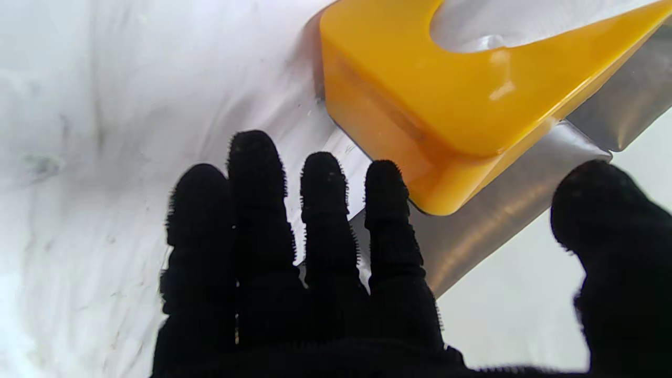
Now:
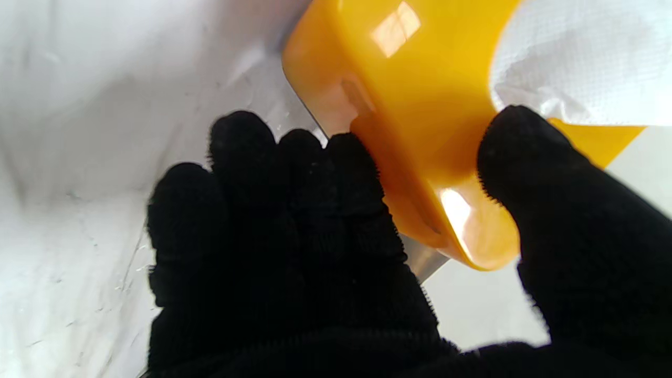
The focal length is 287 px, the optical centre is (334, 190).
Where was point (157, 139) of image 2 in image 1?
[209, 109]
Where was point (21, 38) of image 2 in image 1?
[125, 1]
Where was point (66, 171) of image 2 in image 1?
[137, 128]
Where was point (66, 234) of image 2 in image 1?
[126, 193]
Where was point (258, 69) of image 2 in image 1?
[297, 52]
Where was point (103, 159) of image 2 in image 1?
[165, 122]
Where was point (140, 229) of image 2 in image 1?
hidden
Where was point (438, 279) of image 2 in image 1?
[464, 289]
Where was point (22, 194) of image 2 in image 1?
[101, 145]
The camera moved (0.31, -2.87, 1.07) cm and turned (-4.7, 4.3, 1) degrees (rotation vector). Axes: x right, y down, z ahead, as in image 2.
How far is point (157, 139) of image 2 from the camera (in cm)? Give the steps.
In image 1: (209, 109)
Lens distortion: small
With the camera's turn undone = (209, 109) rotated by (4.7, -4.3, -1) degrees = (177, 82)
Disparity in y = 82 − 139 = -57 px
Pixels from centre = 82 − 190 = -108 px
Depth = (focal length × move down − pixels from centre × move ahead) / disparity = (287 × (-2.87) − (-108) × 1.07) / (-57) = (-823.69 − (-115.56)) / (-57) = -708.13 / (-57) = 12.4 cm
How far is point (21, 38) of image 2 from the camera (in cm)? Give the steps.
In image 1: (125, 1)
Lens distortion: too large to triangulate
Depth ≈ 7.0 cm
